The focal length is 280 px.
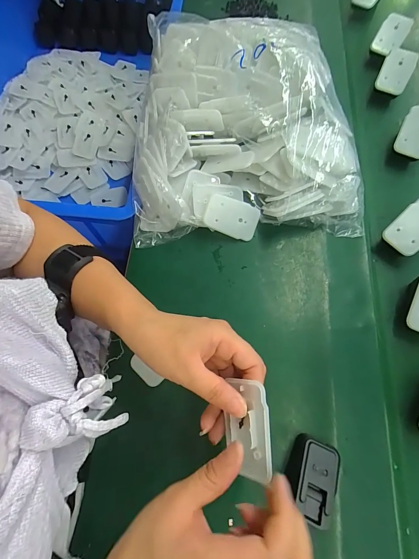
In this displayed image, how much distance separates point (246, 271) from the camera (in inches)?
13.56

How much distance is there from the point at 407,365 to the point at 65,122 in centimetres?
67.5

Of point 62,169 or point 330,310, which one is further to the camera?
point 62,169

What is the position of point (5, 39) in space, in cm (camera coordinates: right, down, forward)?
(-50.1, -59.2, 68.3)

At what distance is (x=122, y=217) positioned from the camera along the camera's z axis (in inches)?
14.37

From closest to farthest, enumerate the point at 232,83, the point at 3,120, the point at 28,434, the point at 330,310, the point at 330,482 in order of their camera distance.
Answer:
the point at 28,434, the point at 330,482, the point at 330,310, the point at 232,83, the point at 3,120

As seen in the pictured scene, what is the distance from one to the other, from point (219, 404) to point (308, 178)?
26.5cm

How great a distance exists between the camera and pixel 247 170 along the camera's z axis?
0.363 metres

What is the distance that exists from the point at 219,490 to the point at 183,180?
321mm

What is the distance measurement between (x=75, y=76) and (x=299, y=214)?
22.86 inches

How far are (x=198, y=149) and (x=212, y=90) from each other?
75mm

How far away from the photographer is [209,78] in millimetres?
352

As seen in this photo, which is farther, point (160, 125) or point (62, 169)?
point (62, 169)

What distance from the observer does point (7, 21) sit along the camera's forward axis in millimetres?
639

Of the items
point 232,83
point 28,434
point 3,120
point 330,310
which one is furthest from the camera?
point 3,120

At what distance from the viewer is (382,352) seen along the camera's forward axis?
306 mm

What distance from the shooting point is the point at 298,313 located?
1.064ft

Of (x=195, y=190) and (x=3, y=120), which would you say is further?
(x=3, y=120)

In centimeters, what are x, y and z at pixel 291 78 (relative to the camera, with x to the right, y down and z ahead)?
(9.9, -24.3, 33.6)

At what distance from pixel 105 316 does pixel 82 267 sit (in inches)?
2.16

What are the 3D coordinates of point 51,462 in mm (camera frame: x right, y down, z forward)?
(-100, 116, 178)

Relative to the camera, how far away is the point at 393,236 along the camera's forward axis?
32.8 cm

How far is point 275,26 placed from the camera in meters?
0.351
